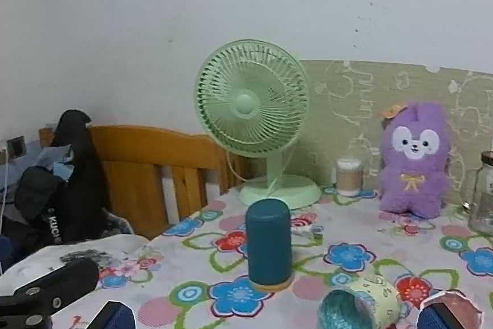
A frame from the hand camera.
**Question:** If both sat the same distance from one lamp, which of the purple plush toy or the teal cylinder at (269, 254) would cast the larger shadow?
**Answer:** the purple plush toy

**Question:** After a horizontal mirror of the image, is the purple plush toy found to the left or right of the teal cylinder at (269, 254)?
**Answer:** left

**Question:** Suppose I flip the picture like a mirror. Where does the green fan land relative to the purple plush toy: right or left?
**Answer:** right

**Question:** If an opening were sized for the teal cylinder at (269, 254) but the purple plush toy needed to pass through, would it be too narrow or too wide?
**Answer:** too narrow

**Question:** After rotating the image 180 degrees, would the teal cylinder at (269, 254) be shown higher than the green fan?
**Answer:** yes

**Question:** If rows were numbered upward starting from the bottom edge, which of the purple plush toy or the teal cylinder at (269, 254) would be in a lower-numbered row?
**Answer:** the teal cylinder

